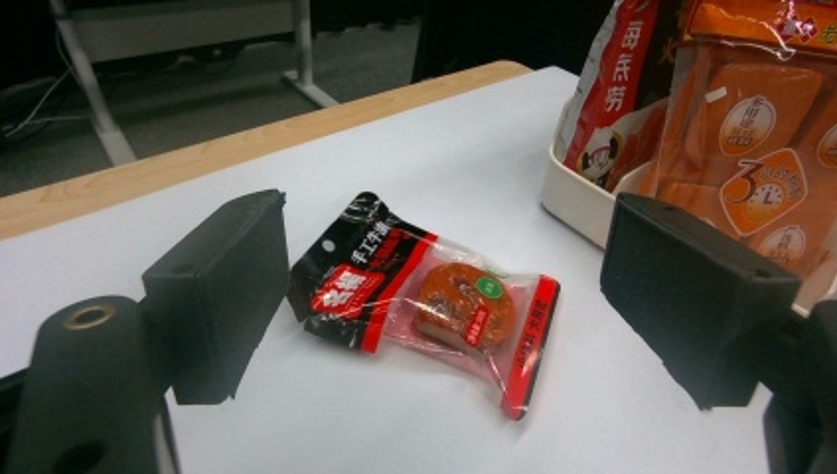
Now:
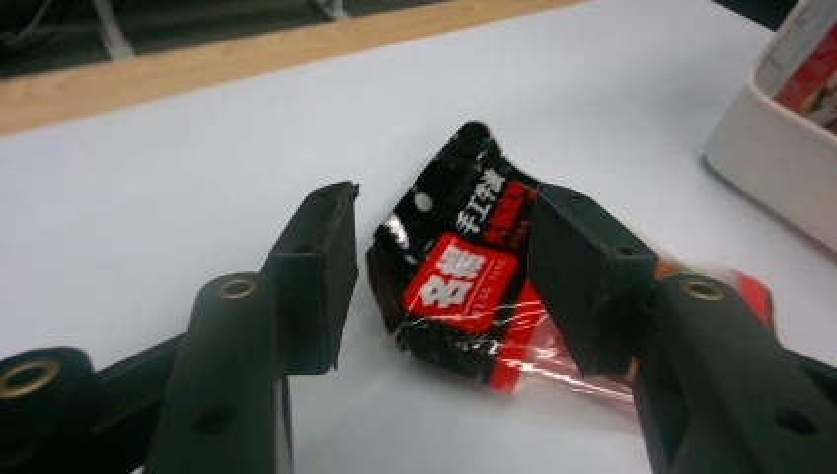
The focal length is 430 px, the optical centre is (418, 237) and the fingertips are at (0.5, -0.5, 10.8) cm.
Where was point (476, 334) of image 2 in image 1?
[352, 320]
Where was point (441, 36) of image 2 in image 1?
[361, 126]
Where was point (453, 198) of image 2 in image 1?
[350, 242]
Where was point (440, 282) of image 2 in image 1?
[335, 293]
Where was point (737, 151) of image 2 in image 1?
[553, 197]
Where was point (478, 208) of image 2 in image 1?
[368, 247]
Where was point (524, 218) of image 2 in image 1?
[397, 251]
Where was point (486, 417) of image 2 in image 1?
[360, 370]
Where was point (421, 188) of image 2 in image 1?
[327, 237]
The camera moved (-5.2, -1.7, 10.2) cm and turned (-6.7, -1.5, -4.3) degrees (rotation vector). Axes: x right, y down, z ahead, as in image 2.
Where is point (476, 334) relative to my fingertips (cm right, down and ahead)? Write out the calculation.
In image 1: (352, 320)
Lens distortion: small
Without the rotation = (352, 320) rotated by (6.7, 1.5, 4.3) degrees = (360, 264)
Shift in x = 360 - 476 = -116 px
Pixels from centre = 360 - 418 = -58 px
Depth = (focal length · move right - pixels from centre · move ahead) / shift = (430 · (-5.2) - (-58) · 10.2) / (-116) = (-2236 - (-591.6)) / (-116) = -1644.4 / (-116) = 14.2 cm
Right of the camera = (x - centre x) · depth / focal length = (476 - 418) · 14.2 / 430 = 1.9 cm
Down from the camera = (y - centre y) · depth / focal length = (334 - 237) · 14.2 / 430 = 3.2 cm
Offset = (right, down, depth) - fingertips = (1.9, 3.2, 14.2) - (0.5, -0.5, 10.8) = (1.4, 3.7, 3.4) cm
Between the fingers? no
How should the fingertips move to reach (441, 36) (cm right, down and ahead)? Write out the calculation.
In image 1: (361, 126)
Lens distortion: small
Without the rotation = (361, 126) rotated by (6.7, 1.5, 4.3) degrees = (381, 67)
Shift in x = 381 - 441 = -60 px
Pixels from centre = 381 - 418 = -37 px
Depth = (focal length · move right - pixels from centre · move ahead) / shift = (430 · (-5.2) - (-37) · 10.2) / (-60) = (-2236 - (-377.4)) / (-60) = -1858.6 / (-60) = 31.0 cm
Right of the camera = (x - centre x) · depth / focal length = (441 - 418) · 31.0 / 430 = 1.7 cm
Down from the camera = (y - centre y) · depth / focal length = (36 - 237) · 31.0 / 430 = -14.5 cm
Offset = (right, down, depth) - fingertips = (1.7, -14.5, 31.0) - (0.5, -0.5, 10.8) = (1.2, -14.0, 20.2) cm
Between the fingers? no
